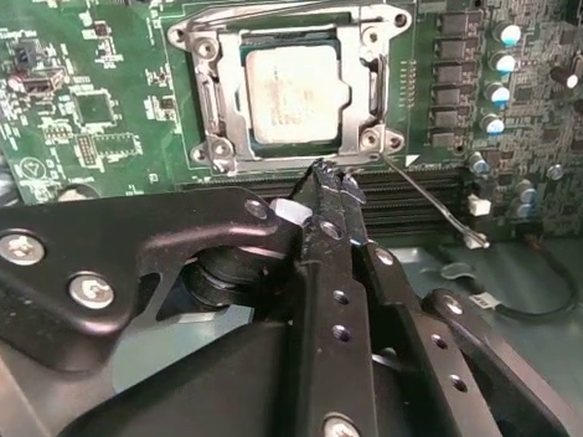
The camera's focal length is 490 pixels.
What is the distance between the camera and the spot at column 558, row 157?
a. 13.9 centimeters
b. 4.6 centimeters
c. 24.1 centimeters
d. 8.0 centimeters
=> c
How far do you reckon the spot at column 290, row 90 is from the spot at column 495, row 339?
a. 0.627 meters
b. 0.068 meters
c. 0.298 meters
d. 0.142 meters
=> d
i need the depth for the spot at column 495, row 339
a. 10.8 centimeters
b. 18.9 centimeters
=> a
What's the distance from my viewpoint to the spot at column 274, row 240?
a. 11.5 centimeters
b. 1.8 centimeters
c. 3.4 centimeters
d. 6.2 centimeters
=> a
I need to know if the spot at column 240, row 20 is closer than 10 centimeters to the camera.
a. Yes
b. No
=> b
